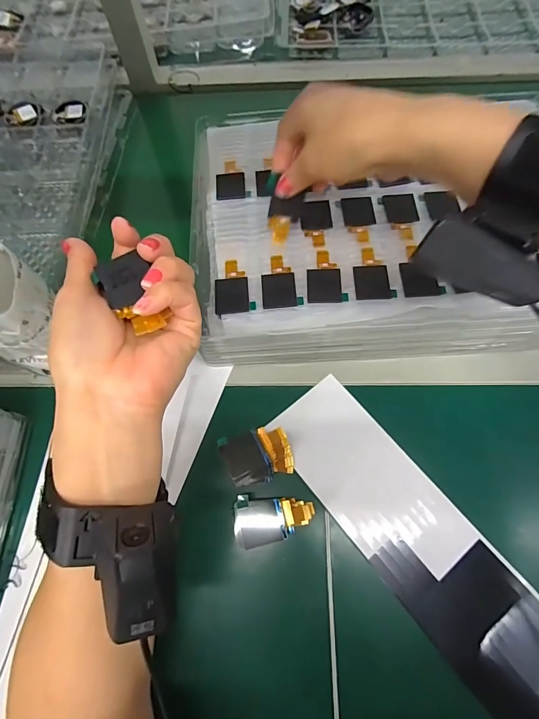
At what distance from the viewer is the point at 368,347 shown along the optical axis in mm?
332

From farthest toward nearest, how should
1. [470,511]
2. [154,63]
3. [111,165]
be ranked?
[154,63] > [111,165] > [470,511]

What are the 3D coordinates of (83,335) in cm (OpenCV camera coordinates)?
(-9.2, -1.2, 18.4)

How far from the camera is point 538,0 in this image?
55.8 cm

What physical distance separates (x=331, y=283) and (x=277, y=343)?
68 mm

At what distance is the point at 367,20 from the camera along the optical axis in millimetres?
551

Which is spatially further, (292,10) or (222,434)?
(292,10)

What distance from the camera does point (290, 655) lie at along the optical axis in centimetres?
29.5

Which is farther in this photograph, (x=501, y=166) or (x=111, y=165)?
(x=111, y=165)

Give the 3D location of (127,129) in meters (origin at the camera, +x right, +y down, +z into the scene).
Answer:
(-0.192, -0.310, 0.498)

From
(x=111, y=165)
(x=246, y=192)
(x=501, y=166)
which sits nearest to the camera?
(x=501, y=166)

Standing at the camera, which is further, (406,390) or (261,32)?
(261,32)

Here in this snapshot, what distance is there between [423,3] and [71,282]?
28.05 inches

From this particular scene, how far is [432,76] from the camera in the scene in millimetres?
527

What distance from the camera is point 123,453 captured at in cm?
18.2

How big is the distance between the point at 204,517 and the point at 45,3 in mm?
814

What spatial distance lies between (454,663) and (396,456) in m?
0.151

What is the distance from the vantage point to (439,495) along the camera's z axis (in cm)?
31.0

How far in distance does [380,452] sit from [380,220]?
8.15 inches

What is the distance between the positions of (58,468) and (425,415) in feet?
1.307

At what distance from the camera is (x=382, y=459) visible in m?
0.329

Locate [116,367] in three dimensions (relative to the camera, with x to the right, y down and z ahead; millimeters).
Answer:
(-76, 4, 183)

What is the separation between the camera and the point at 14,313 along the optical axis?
0.235 metres
